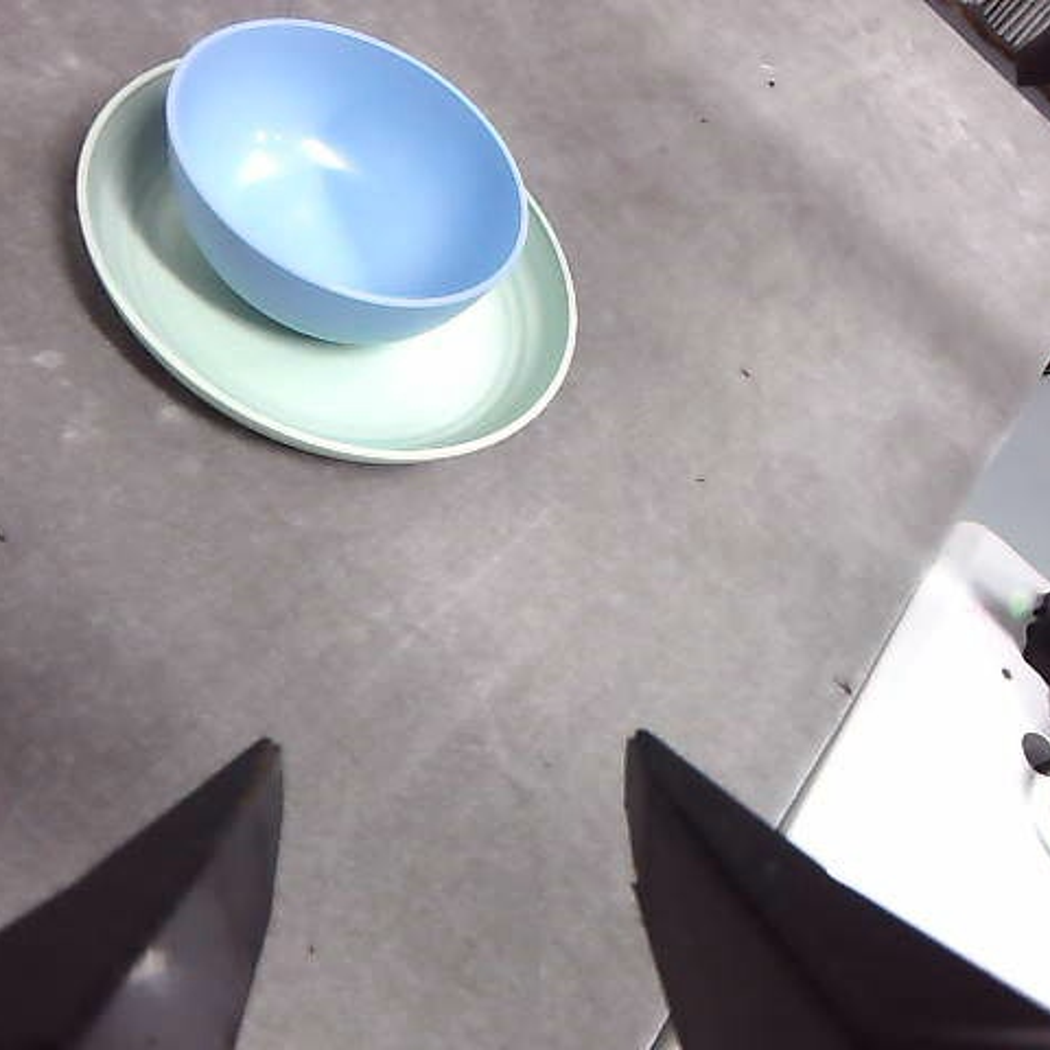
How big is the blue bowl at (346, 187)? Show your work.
Actual size ≈ 12.9 cm
Edges: (200, 43), (464, 308)
Apparent size = √((464 - 200)² + (308 - 43)²) = 374 px
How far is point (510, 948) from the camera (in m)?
0.31
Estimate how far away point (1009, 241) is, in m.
0.67
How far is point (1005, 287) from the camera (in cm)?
63.9
